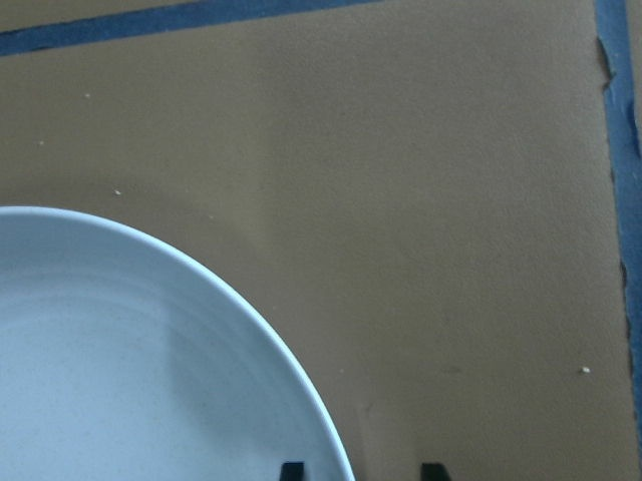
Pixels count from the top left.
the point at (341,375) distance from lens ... 16.6 cm
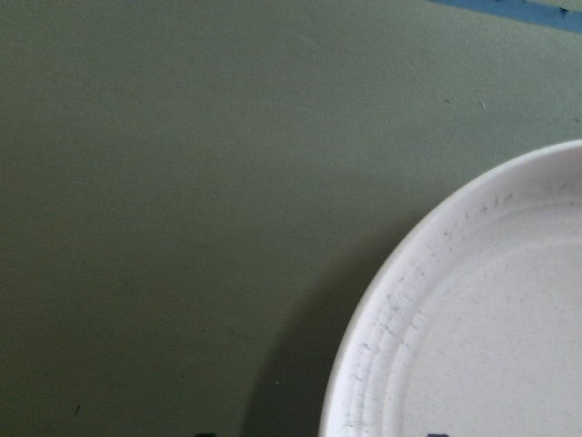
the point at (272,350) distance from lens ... 17.1 cm
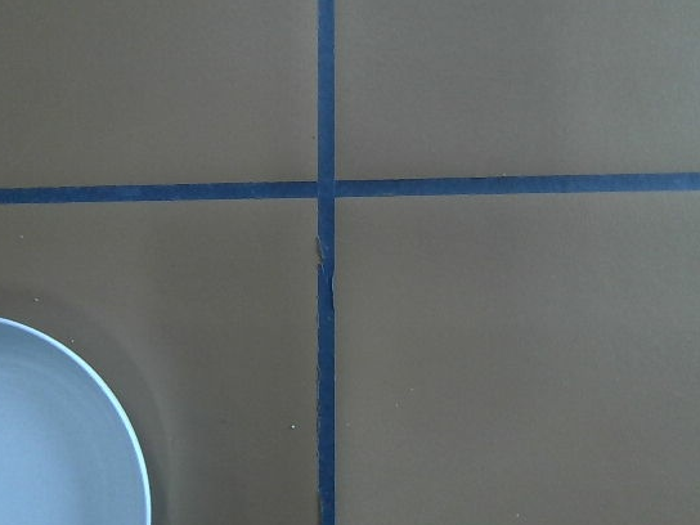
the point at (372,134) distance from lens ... 35.6 cm
